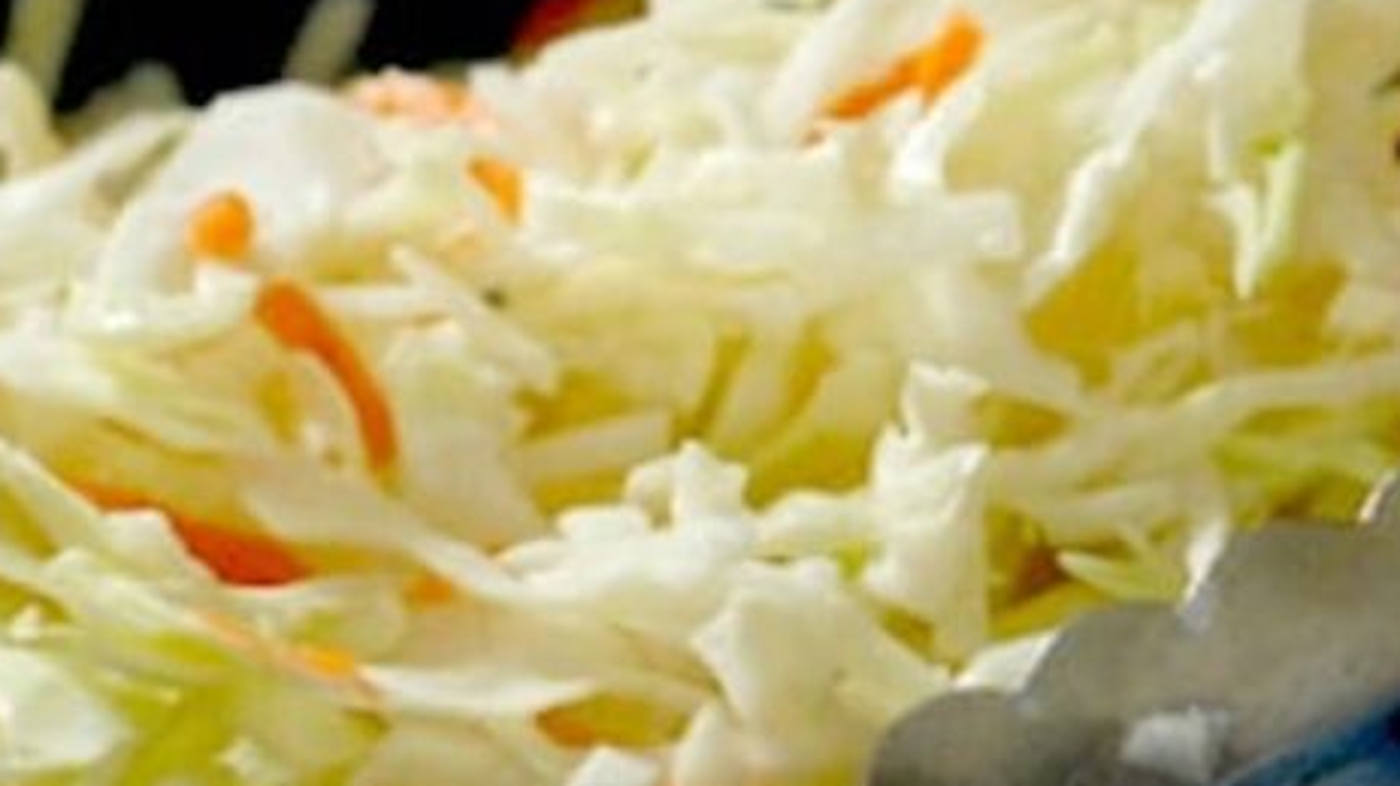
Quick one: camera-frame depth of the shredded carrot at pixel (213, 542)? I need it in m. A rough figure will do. Close to 0.57 m.
